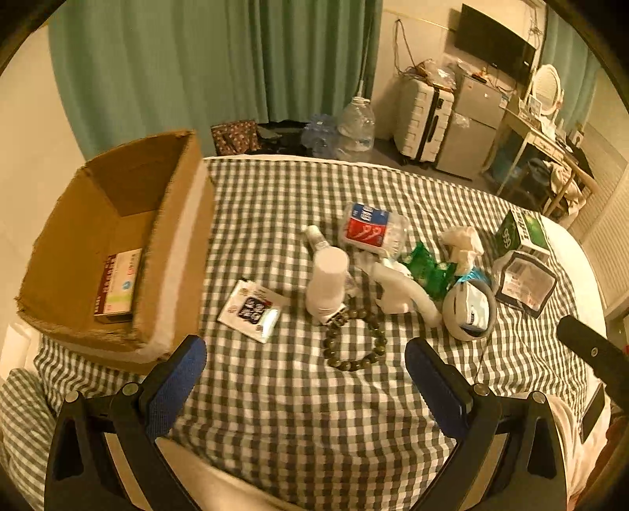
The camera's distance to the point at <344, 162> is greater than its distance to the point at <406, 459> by 25.2 cm.
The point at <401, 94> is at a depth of 131.3 cm.
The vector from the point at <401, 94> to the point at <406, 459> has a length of 194.6 cm.
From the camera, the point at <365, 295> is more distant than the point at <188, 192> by 6.7 cm.
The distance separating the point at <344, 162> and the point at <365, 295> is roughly 27.5 cm.
